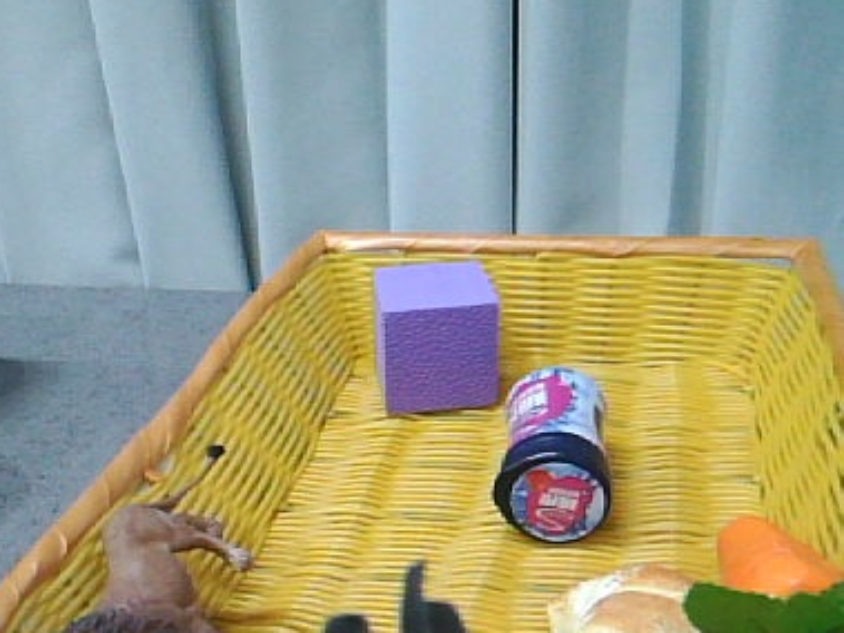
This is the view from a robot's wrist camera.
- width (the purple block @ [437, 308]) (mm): 62
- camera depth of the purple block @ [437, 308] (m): 0.547
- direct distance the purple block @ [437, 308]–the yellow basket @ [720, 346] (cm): 17.1
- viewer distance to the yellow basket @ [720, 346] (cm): 60.8
